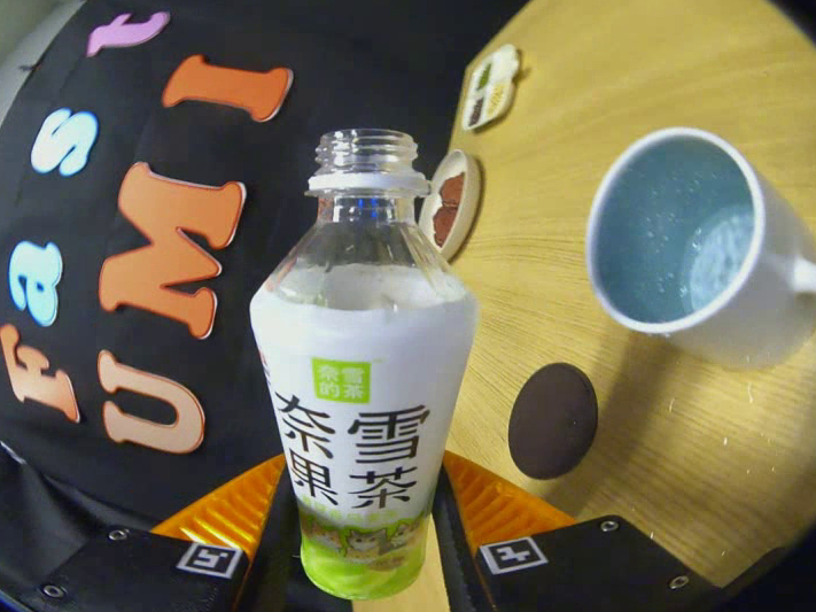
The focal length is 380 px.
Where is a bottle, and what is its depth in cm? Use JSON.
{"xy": [364, 372], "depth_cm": 7.9}
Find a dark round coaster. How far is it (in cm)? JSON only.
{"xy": [554, 420], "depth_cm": 22.0}
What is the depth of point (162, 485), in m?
0.741
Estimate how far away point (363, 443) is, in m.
0.086
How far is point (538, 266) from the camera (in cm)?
30.4
